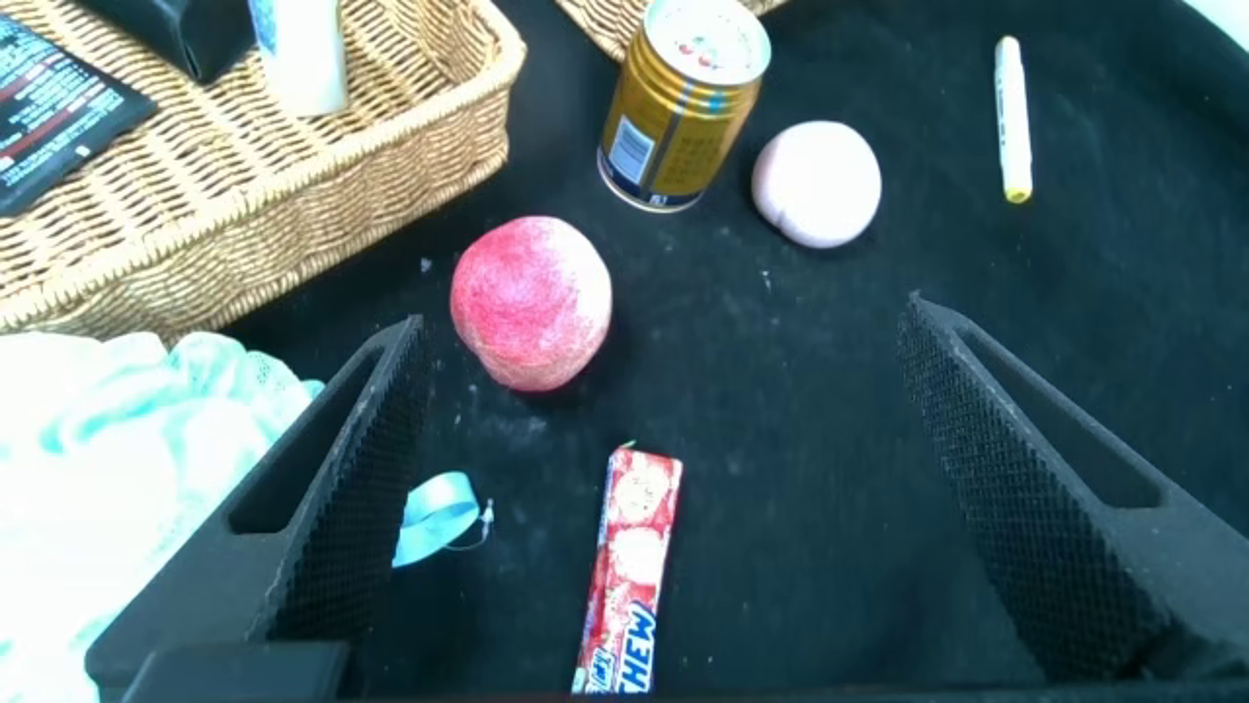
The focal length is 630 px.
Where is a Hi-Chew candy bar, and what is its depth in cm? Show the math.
Pixel: (644, 475)
Opposite edges: (593, 569), (661, 580)
Span in pixels = sqrt((661 - 593)^2 + (580 - 569)^2) = 69 px
Physical span ≈ 2.7 cm
Distance = focal length * physical span / span in pixels = 630 * 2.7 / 69 = 24.7 cm
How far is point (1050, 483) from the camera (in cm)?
8.1
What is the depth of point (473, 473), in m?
0.268
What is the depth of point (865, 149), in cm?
34.3
